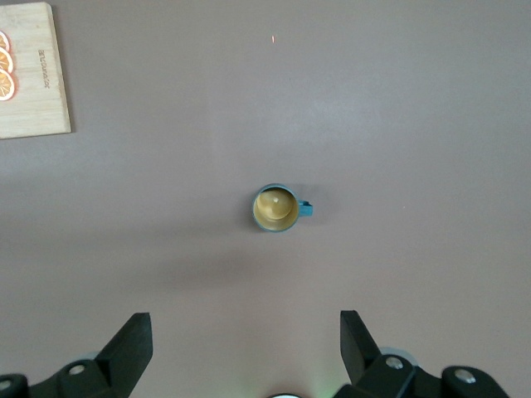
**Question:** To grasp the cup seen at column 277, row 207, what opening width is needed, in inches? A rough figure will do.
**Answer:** 3 in

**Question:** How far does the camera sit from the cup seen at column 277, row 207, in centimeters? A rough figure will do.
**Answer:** 63 cm

